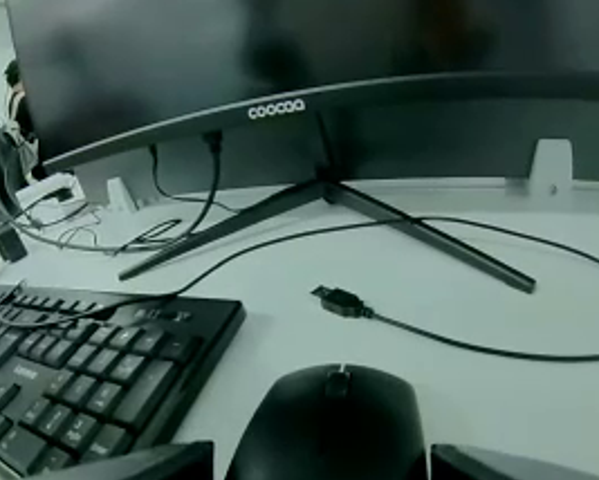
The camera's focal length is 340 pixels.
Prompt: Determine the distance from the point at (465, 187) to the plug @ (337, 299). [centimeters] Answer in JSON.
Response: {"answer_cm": 21.9}

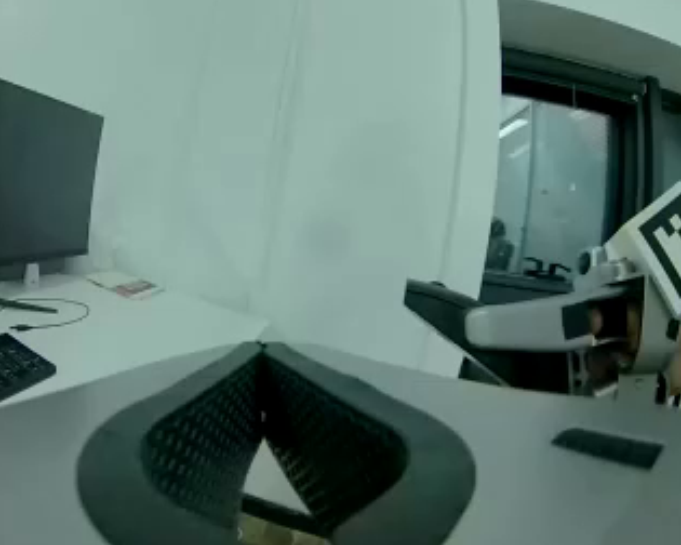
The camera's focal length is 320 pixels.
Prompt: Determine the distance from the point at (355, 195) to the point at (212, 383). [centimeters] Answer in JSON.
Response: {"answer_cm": 80.6}

